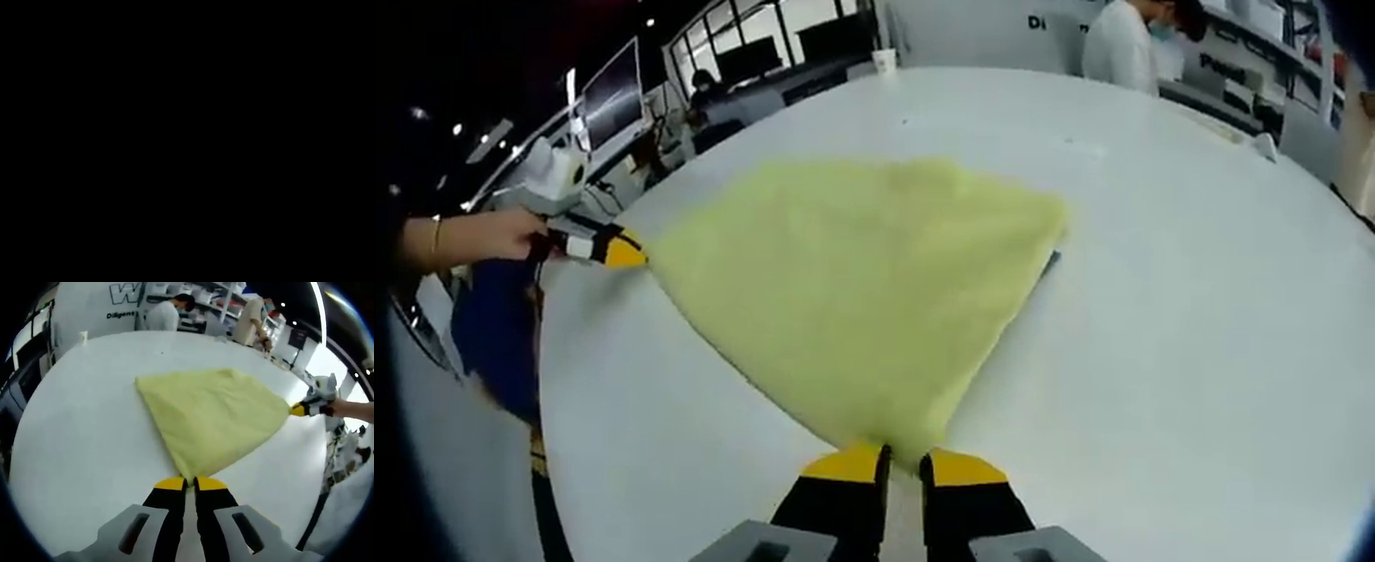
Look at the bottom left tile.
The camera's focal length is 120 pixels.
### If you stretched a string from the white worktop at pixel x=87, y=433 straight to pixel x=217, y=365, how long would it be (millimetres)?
422 millimetres

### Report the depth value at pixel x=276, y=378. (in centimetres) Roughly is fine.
57 centimetres

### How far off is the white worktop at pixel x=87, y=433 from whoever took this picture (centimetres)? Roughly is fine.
14 centimetres

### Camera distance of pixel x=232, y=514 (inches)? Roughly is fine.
2 inches

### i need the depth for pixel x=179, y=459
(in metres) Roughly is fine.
0.14 metres

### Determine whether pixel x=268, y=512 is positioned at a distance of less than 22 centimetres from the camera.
yep

